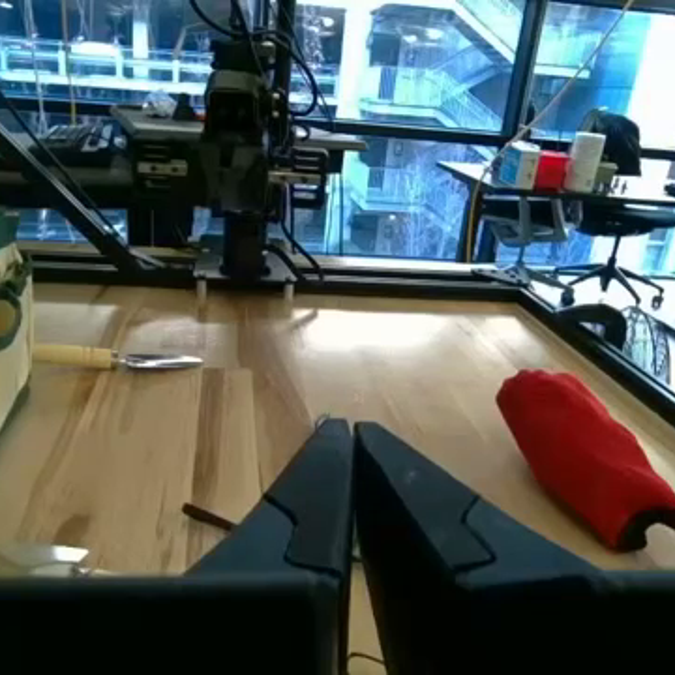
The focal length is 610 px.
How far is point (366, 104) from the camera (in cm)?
341.4
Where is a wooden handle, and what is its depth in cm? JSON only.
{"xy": [68, 355], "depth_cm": 53.3}
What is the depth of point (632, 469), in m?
0.371
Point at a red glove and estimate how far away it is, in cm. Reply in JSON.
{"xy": [580, 449], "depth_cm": 39.1}
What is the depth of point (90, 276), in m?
0.748
